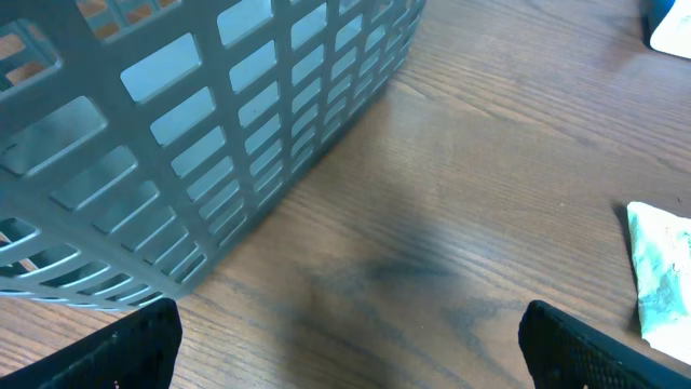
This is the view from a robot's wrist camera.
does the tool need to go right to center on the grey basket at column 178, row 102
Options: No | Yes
No
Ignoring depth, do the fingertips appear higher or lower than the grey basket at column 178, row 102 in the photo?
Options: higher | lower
lower
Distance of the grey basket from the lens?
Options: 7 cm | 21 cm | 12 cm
12 cm
